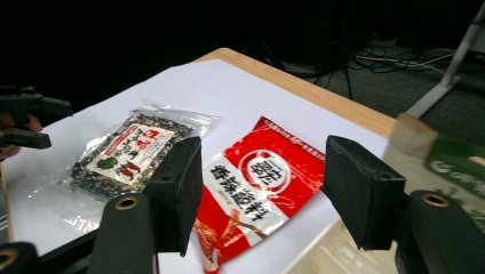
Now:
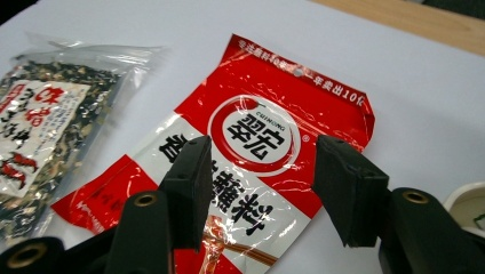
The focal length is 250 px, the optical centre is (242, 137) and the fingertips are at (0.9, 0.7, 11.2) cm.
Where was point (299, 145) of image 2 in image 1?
[289, 180]
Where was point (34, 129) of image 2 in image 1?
[141, 151]
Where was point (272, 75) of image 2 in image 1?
[280, 141]
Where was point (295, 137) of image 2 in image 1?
[288, 175]
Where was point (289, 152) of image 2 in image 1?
[283, 183]
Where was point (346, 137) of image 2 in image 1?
[315, 178]
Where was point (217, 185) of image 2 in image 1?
[240, 195]
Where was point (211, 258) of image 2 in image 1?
[230, 227]
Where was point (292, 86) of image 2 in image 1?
[290, 148]
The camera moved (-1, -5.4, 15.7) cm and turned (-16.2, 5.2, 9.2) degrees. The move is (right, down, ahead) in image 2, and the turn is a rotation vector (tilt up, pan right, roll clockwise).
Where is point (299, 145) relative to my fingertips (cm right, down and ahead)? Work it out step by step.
In image 1: (289, 180)
Lens distortion: small
Corrected for the turn = (289, 180) rotated by (16.2, -5.2, -9.2) degrees = (266, 103)
Shift in y = 103 - 145 = -42 px
Pixels from centre = 103 - 137 = -34 px
Depth = (focal length * move down - pixels from centre * move ahead) / shift = (250 * (-5.4) - (-34) * 15.7) / (-42) = (-1350 - (-533.8)) / (-42) = -816.2 / (-42) = 19.4 cm
Right of the camera = (x - centre x) * depth / focal length = (299 - 242) * 19.4 / 250 = 4.4 cm
Down from the camera = (y - centre y) * depth / focal length = (145 - 137) * 19.4 / 250 = 0.6 cm
From the fingertips = (right, down, depth) - fingertips = (4.4, 0.6, 19.4) - (0.9, 0.7, 11.2) = (3.5, -0.1, 8.2) cm
Is that point where the fingertips would close? no
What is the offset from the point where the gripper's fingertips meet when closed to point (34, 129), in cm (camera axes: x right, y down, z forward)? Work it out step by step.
In image 1: (141, 151)
Lens distortion: small
Corrected for the turn = (141, 151) rotated by (16.2, -5.2, -9.2) degrees = (110, 98)
Shift in x = 110 - 34 = 76 px
Pixels from centre = 110 - 242 = -132 px
Depth = (focal length * move right - pixels from centre * move ahead) / shift = (250 * (-1) - (-132) * 15.7) / 76 = (-250 - (-2072.4)) / 76 = 1822.4 / 76 = 24.0 cm
Right of the camera ~ -20.2 cm
Down from the camera ~ -0.7 cm
From the fingertips = (right, down, depth) - fingertips = (-20.2, -0.7, 24.0) - (0.9, 0.7, 11.2) = (-21.1, -1.4, 12.8) cm
Is that point where the fingertips would close? no
